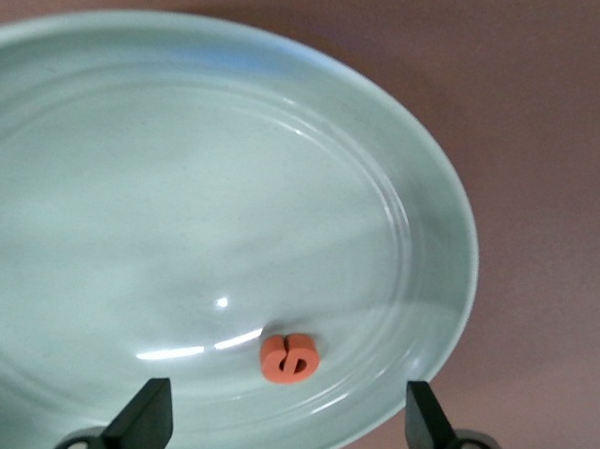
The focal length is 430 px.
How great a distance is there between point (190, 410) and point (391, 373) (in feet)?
0.304

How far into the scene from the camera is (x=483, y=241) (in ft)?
0.555

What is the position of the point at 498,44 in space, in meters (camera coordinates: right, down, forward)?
(0.060, -0.055, 0.126)

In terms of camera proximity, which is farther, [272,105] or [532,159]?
[532,159]

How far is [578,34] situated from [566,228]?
0.078 m

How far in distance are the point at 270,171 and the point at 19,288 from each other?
9.5 centimetres

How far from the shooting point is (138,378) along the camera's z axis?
7.04 inches

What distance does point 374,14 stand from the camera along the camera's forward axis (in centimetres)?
11.8

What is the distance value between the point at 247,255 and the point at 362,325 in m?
0.059

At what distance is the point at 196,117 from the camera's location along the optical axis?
12.3cm

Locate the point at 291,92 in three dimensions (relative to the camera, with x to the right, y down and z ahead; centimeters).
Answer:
(-0.2, -3.5, 11.6)

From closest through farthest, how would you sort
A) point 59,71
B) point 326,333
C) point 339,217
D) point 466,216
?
point 59,71
point 466,216
point 339,217
point 326,333

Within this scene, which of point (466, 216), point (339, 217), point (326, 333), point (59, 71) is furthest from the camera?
point (326, 333)

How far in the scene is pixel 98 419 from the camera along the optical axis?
183 mm

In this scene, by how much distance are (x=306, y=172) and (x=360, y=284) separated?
54 mm

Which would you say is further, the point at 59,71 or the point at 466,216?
the point at 466,216

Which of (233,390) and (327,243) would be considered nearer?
(327,243)

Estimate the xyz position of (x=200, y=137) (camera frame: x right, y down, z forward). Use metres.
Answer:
(-0.029, -0.025, 0.126)

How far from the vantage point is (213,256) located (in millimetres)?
152

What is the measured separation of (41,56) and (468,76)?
0.115 m

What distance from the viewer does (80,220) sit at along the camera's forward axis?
13.7cm

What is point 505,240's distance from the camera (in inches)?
6.70

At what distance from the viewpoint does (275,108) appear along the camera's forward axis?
122 mm
